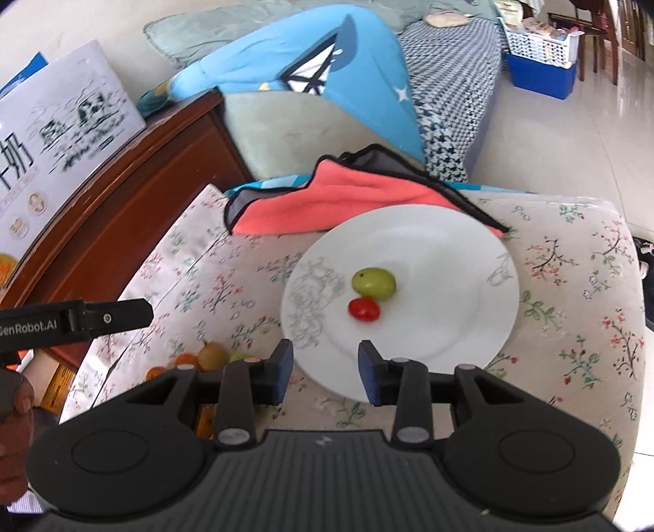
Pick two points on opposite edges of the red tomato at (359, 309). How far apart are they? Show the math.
Physical size ≈ 2.6 cm
Endpoints: (348, 309), (379, 309)
Apparent size = 379 - 348 = 31 px
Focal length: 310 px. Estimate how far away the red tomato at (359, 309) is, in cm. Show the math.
Depth = focal length * physical size / apparent size = 310 * 2.6 / 31 = 26.0 cm
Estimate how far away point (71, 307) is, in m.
0.113
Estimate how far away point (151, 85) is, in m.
0.589
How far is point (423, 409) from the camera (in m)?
0.067
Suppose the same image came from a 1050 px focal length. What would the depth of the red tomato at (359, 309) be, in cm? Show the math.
Depth = focal length * physical size / apparent size = 1050 * 2.6 / 31 = 88.1 cm
